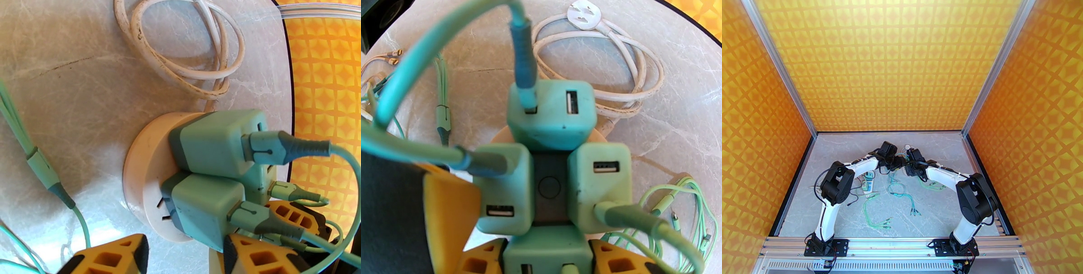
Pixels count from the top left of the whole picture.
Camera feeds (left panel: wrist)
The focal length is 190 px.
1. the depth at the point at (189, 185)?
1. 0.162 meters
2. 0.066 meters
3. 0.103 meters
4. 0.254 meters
3
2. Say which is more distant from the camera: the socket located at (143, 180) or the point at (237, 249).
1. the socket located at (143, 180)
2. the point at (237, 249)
1
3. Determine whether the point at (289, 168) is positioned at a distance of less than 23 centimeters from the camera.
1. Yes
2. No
2
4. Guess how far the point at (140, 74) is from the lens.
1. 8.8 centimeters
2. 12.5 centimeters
2
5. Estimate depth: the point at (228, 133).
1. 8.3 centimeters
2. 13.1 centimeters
1
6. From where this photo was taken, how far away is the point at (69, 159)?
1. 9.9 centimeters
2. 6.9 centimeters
1
